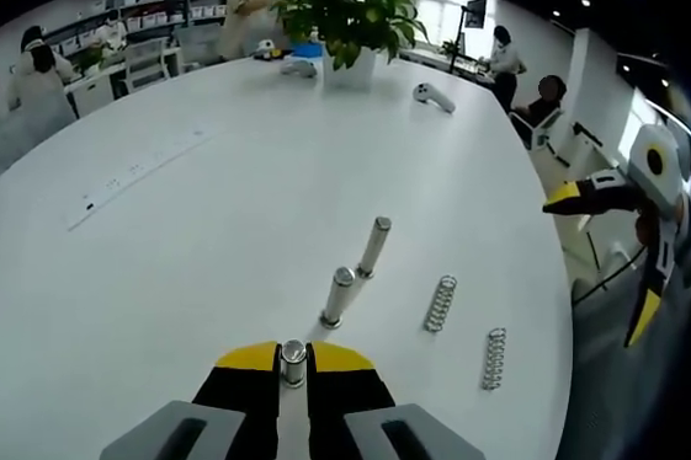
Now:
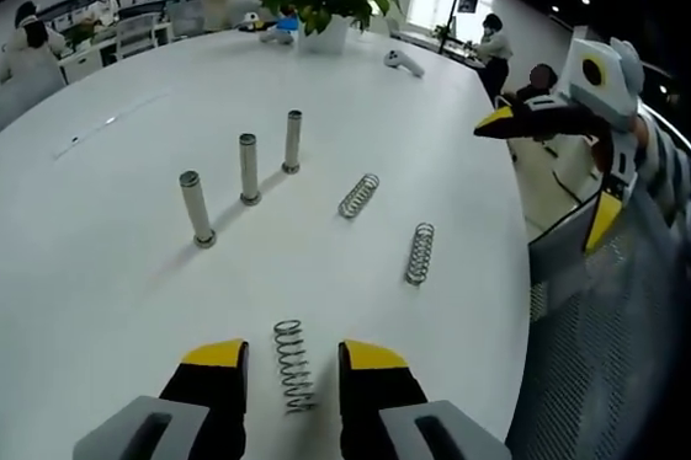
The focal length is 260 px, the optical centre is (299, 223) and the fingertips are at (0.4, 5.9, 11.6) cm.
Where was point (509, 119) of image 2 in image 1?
[576, 199]
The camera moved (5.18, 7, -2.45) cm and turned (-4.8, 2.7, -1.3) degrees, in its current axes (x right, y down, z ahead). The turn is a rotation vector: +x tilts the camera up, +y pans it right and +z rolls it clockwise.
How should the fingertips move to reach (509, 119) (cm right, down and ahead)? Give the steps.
In image 1: (576, 199)
Lens distortion: too large to triangulate
Depth by eye ≈ 17.0 cm
Right of the camera ≈ 19.7 cm
Down from the camera ≈ -9.8 cm
From the fingertips = (right, down, depth) − fingertips = (19.7, -9.8, 17.0) − (0.4, 5.9, 11.6) = (19.3, -15.7, 5.4) cm
Is that point where the fingertips would close? no
